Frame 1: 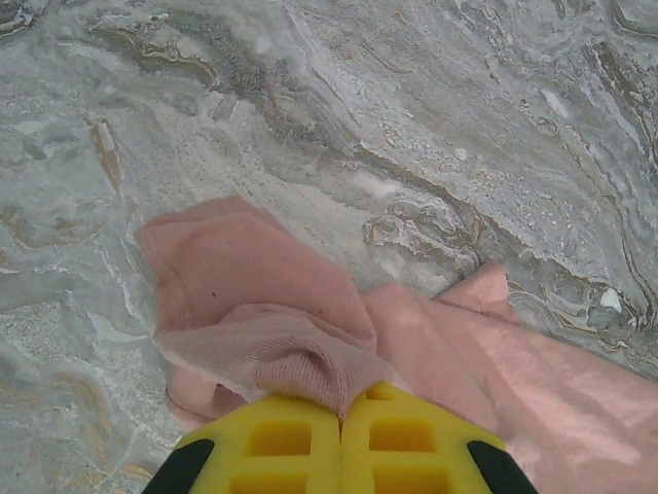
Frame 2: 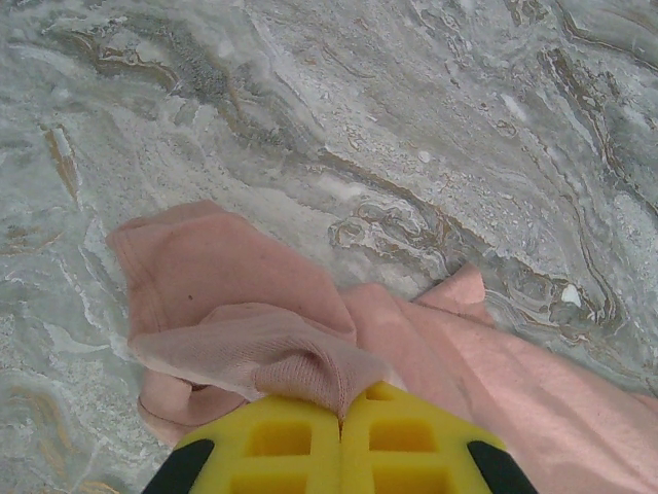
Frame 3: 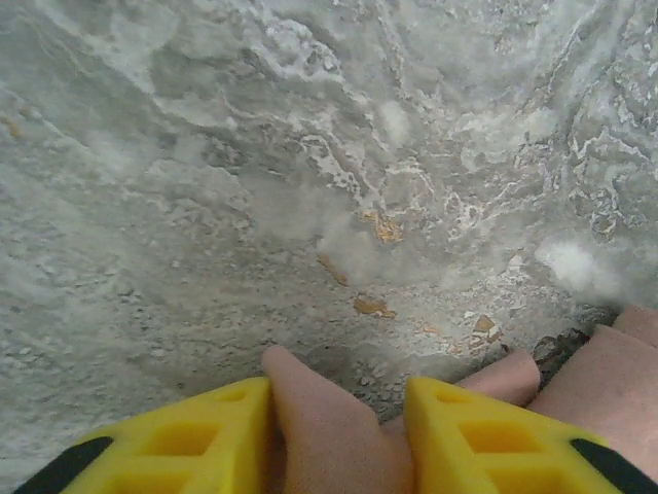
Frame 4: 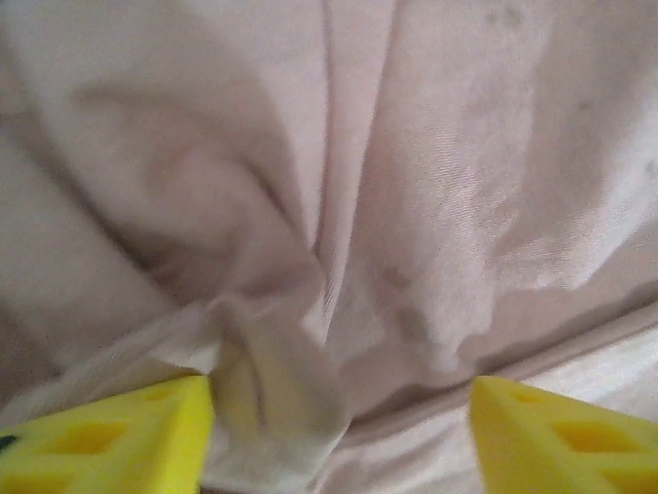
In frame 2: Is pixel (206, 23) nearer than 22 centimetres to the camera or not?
No.
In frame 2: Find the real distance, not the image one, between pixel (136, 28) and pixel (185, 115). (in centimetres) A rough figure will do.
About 7 centimetres, straight-line.
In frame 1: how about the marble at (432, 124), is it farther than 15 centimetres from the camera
Yes.
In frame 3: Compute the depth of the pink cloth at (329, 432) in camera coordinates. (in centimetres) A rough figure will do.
That's 8 centimetres.
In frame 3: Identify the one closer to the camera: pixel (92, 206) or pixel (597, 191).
Should be pixel (92, 206).
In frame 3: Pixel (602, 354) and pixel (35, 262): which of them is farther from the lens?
I think pixel (602, 354).
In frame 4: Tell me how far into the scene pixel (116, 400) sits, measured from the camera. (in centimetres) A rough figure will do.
The depth is 8 centimetres.
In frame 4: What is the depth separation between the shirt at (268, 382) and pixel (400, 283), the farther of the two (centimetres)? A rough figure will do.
My estimate is 4 centimetres.
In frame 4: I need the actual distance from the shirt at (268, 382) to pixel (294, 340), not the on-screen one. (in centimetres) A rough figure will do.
Around 1 centimetre, point to point.
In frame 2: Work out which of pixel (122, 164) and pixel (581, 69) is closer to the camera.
That would be pixel (122, 164).
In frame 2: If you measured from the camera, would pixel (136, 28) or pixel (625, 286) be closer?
Closer: pixel (136, 28)
